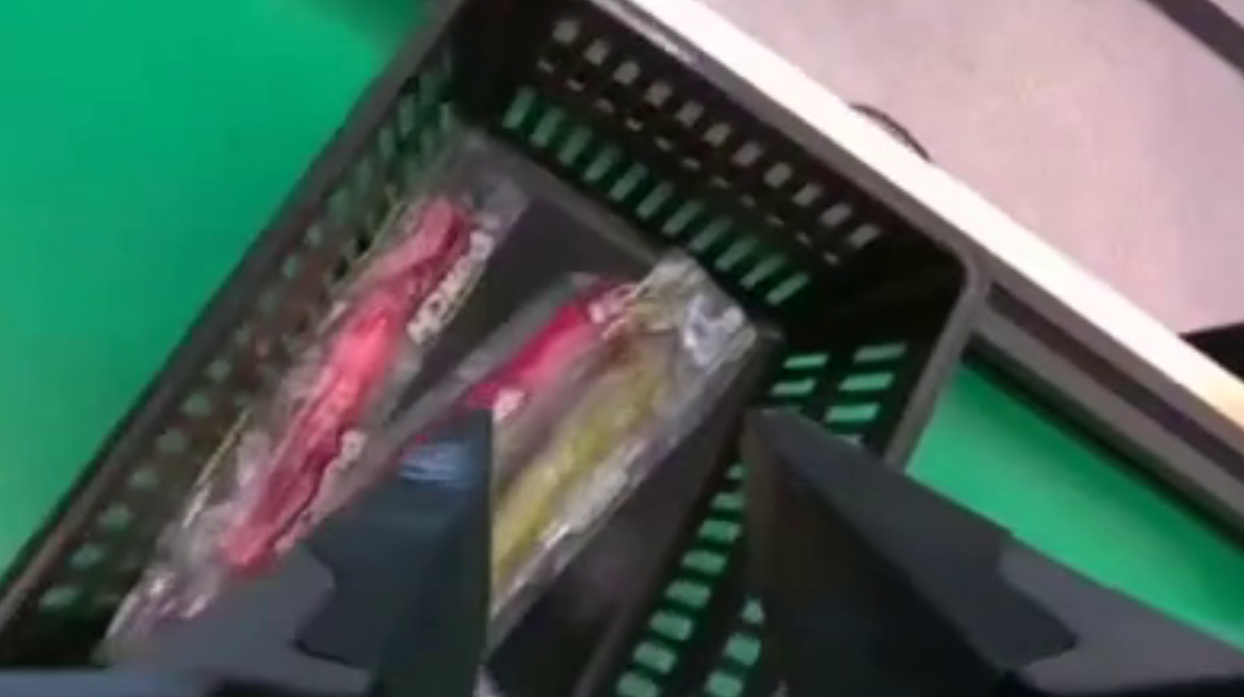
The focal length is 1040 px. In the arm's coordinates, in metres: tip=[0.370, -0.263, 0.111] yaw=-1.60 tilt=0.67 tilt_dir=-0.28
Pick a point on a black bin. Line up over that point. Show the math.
Black bin: at (602, 599)
Going straight down, the gripper lands at: (505, 528)
Error right in the image: about 0.020 m
Error up in the image: about -0.013 m
Image right, in the arm's axes = (cos(yaw), sin(yaw)) = (cos(-1.60), sin(-1.60)) = (-0.029, -1.000)
Image up, in the arm's axes = (-sin(yaw), cos(yaw)) = (1.000, -0.029)
Move = error right * image right + error up * image up = 0.020 * (-0.029, -1.000) + (-0.013) * (1.000, -0.029) = (-0.014, -0.020) m
Target = tip + move = (0.370, -0.263) + (-0.014, -0.020) = (0.356, -0.283) m
Distance to move = sqrt((-0.014)^2 + (-0.020)^2) = 0.024 m
Already lined up (within 0.02 m)? 0.024 >= 0.02, so no
